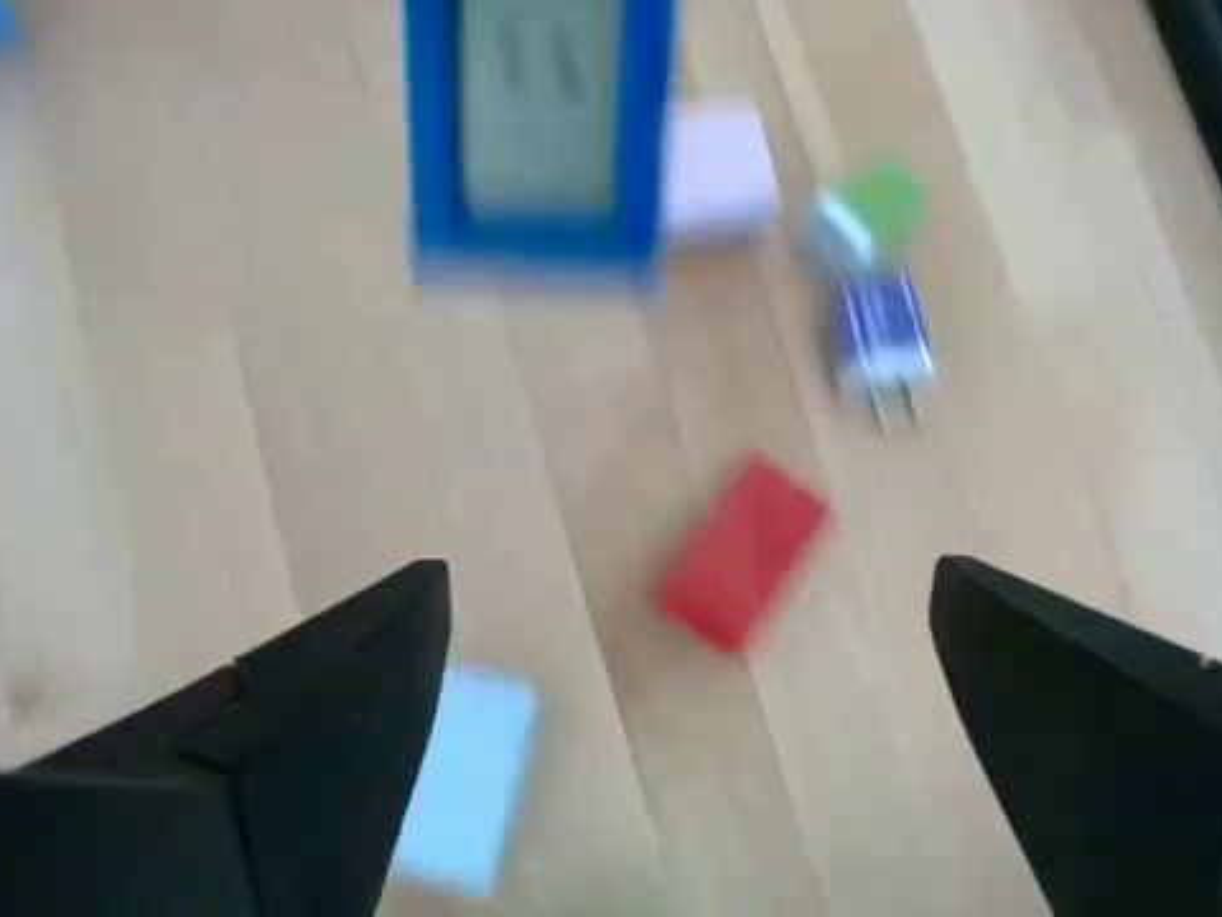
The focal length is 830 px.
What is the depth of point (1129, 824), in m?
0.072
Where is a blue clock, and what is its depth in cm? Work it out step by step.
Location: (538, 75)
Endpoints: (411, 138), (660, 138)
Size in the image = 660 - 411 = 249 px
Real size ~ 3.2 cm
Depth = focal length * real size / size in the image = 830 * 3.2 / 249 = 10.7 cm
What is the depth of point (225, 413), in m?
0.284
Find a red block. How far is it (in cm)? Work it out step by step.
Location: (742, 556)
Endpoints: (693, 628), (790, 482)
Size in the image = sqrt((790 - 693)**2 + (628 - 482)**2) = 175 px
Real size ~ 5.9 cm
Depth = focal length * real size / size in the image = 830 * 5.9 / 175 = 28.0 cm
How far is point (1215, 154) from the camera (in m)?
0.328
